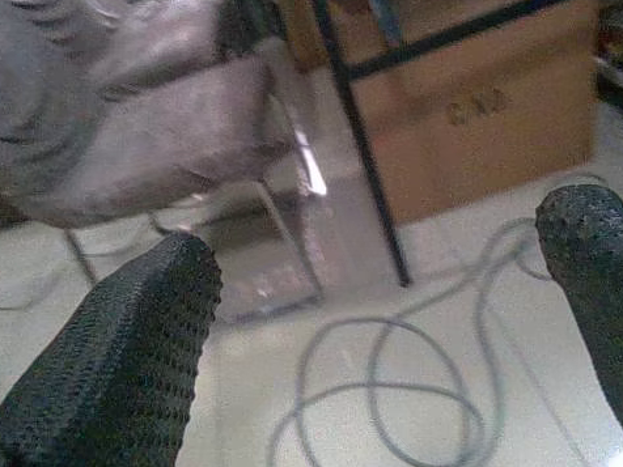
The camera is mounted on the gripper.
Measured from the camera, pixel (x=43, y=139) is 0.968 meters away.
In this image, the depth of pixel (x=124, y=372) is roughly 0.068 meters.
Pixel (x=170, y=158) is at a depth of 0.892 meters.
The distance from the camera to pixel (x=477, y=32) is 0.802 meters.
From the lens, pixel (x=51, y=90) is about 1.029 meters away.
In camera coordinates, pixel (x=255, y=339) has a depth of 1.077 meters.
A straight line from pixel (x=170, y=158) to pixel (x=124, y=372) would be 0.862 meters long.
